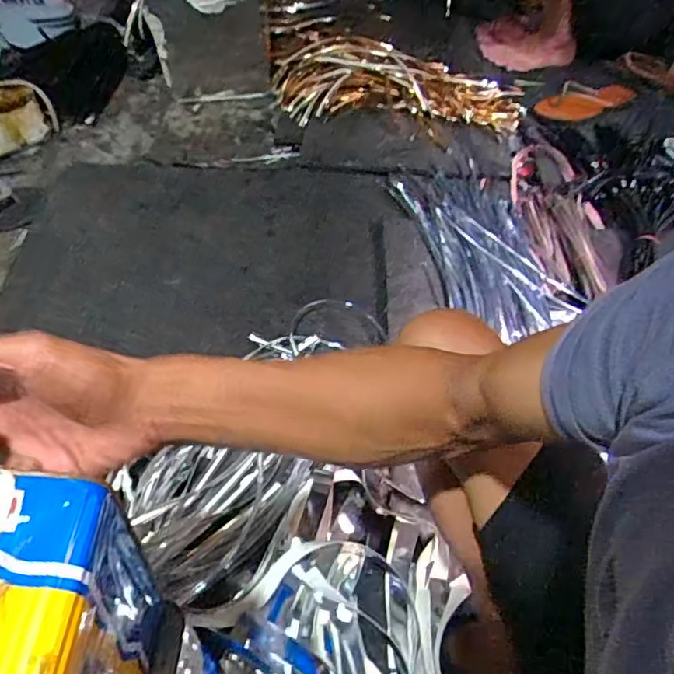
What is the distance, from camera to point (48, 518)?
277mm

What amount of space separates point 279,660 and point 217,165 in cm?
88.8

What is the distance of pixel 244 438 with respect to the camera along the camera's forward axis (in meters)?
0.370

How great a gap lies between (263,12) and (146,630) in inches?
55.25

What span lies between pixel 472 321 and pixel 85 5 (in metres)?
1.523

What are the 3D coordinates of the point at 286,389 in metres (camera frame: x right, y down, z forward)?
(-0.034, 0.035, 0.373)

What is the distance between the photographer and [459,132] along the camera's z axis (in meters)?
1.180

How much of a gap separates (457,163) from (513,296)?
0.330m

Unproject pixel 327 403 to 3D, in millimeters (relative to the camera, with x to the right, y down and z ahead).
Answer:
(-6, 46, 380)

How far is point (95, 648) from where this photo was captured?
12.39 inches

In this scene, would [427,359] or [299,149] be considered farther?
[299,149]

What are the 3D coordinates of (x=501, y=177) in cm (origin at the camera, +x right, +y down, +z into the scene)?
(33.0, -32.0, 111.9)

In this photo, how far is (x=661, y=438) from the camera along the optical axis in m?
0.244

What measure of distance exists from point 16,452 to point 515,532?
0.400 meters

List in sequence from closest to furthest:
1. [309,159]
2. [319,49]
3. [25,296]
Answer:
[25,296] → [309,159] → [319,49]

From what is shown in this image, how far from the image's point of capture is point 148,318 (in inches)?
35.82

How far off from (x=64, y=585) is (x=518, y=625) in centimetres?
40.5

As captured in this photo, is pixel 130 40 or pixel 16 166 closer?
pixel 16 166

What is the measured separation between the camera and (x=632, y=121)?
3.819 ft

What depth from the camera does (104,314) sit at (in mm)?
910

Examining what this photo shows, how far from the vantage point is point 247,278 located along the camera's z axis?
0.951 metres

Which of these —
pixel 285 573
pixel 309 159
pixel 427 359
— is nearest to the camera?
pixel 427 359
